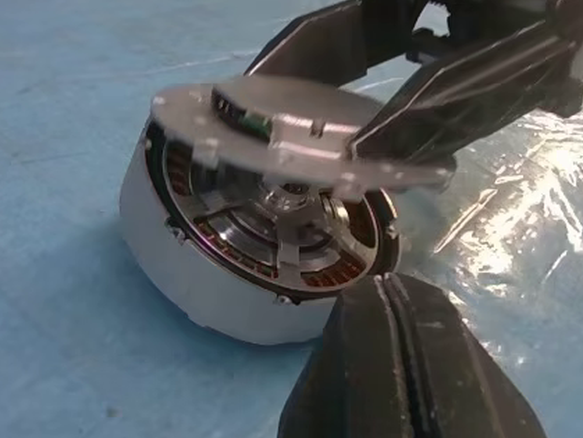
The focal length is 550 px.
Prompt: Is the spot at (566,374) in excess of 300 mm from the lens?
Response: no

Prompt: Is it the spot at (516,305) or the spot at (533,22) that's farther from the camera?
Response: spot at (516,305)

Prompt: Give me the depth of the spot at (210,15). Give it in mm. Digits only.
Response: 394

